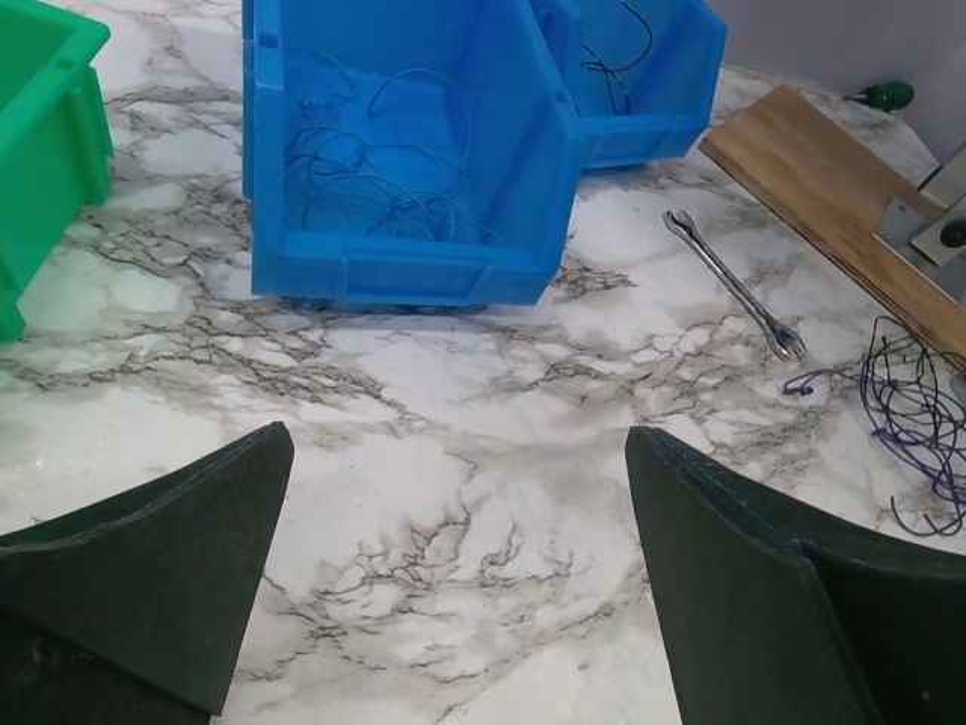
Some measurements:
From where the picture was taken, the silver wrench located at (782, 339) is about 43.8 centimetres away.
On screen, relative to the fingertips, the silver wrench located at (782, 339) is higher.
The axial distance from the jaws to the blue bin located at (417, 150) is 29.3 centimetres.
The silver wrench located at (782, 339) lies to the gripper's right.
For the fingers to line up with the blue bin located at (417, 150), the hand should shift 4.1 centimetres left.
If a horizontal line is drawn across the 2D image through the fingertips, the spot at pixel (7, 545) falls below it.
